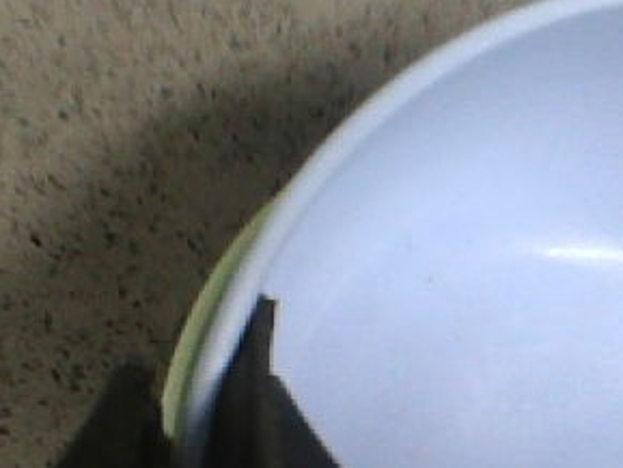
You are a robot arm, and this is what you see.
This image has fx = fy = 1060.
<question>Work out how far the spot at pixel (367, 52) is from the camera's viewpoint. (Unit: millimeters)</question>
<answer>In this image, the depth of the spot at pixel (367, 52) is roughly 254 mm.</answer>
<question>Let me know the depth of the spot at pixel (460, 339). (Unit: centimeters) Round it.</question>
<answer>The depth of the spot at pixel (460, 339) is 17 cm.</answer>
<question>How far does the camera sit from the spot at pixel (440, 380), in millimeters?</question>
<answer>The distance between the lens and the spot at pixel (440, 380) is 168 mm.</answer>
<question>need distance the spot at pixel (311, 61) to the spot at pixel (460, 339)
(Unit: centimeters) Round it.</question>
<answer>The distance from the spot at pixel (311, 61) to the spot at pixel (460, 339) is 10 cm.</answer>
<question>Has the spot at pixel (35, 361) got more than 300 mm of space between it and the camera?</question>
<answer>no</answer>
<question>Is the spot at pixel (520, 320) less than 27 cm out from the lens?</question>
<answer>yes</answer>
